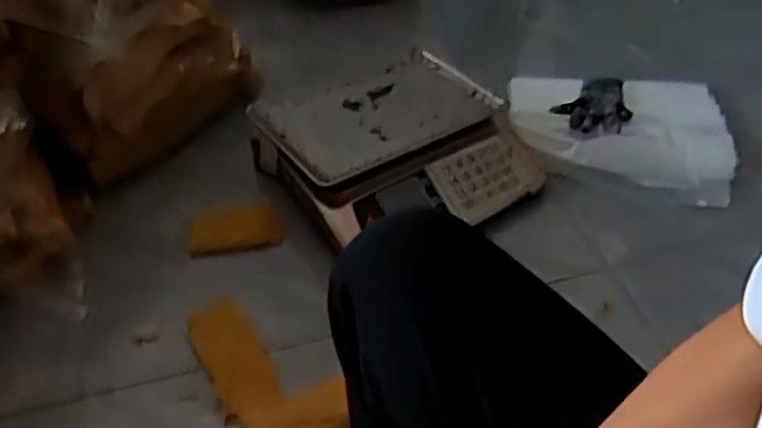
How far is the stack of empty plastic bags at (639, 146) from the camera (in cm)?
120.2
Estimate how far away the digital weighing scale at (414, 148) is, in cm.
114.5
